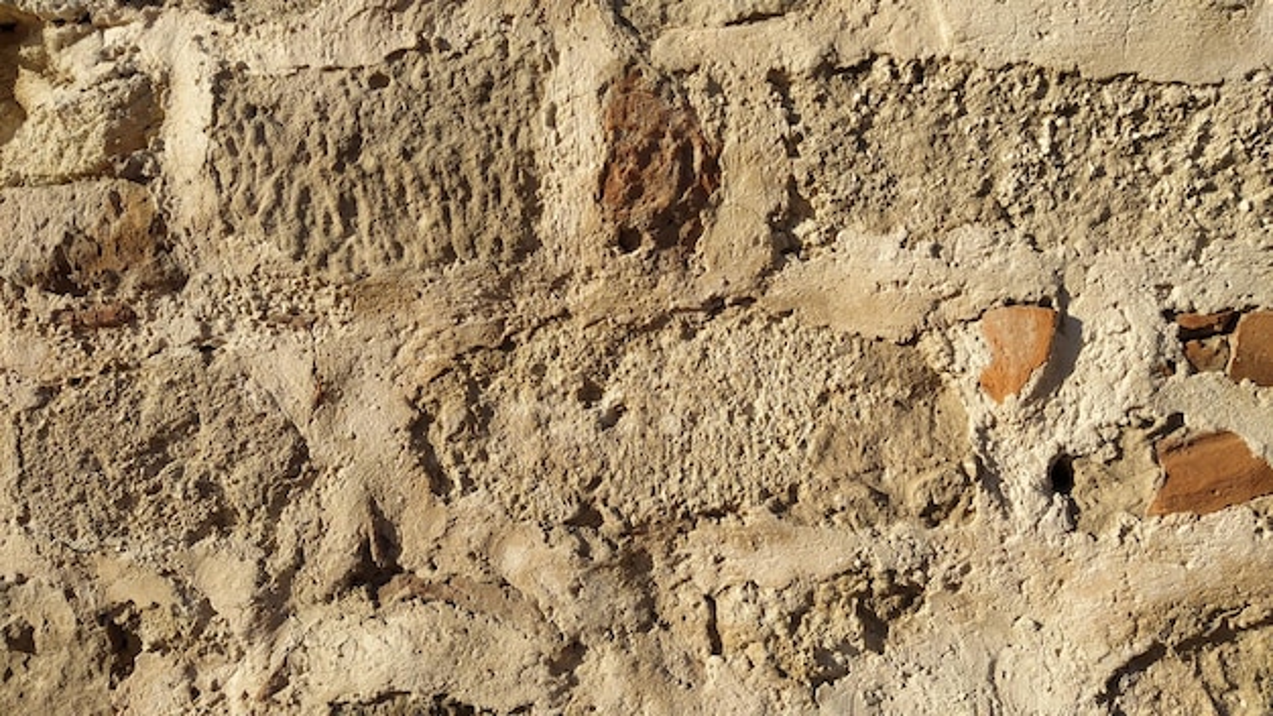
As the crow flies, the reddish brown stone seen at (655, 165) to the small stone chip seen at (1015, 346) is 0.29 m.
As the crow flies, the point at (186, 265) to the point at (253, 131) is 0.11 m.
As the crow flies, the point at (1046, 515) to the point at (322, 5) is 0.64 m.
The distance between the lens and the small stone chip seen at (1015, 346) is 1.46 m.
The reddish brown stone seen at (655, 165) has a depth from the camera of 1.49 m.
